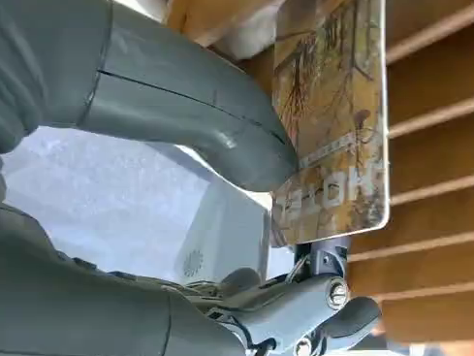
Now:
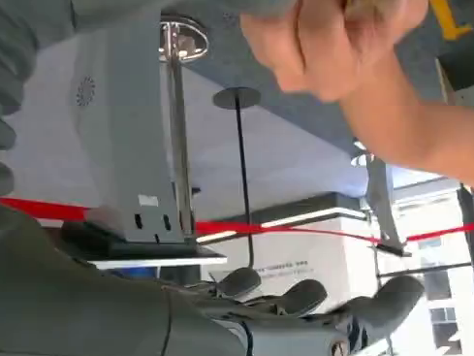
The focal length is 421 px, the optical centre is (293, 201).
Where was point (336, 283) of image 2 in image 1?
out of view
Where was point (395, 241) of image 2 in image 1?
out of view
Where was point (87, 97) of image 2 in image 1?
[193, 268]
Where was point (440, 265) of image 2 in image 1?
out of view
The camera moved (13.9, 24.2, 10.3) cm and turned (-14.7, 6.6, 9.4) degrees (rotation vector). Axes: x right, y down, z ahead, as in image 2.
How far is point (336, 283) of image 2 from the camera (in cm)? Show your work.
Match in image 1: out of view, so can't triangulate
Estimated depth ≈ 536.5 cm
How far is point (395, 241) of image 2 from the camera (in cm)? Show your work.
Match in image 1: out of view, so can't triangulate
Estimated depth ≈ 345.9 cm
